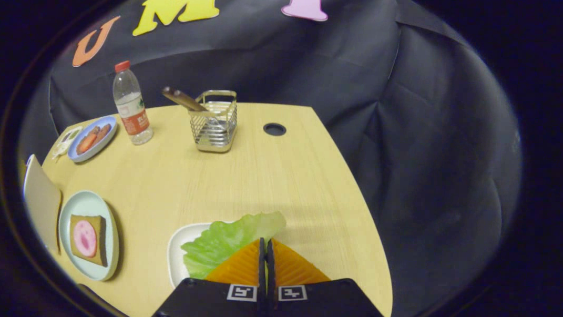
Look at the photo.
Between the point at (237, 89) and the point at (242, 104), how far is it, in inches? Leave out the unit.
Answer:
6.5
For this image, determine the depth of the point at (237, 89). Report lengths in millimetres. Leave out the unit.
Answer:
588
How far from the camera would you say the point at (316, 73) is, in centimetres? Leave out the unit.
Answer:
58.7
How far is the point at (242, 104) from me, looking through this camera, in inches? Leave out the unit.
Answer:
19.0
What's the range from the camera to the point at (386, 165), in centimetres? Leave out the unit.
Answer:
59.9
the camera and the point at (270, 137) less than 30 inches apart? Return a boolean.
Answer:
true
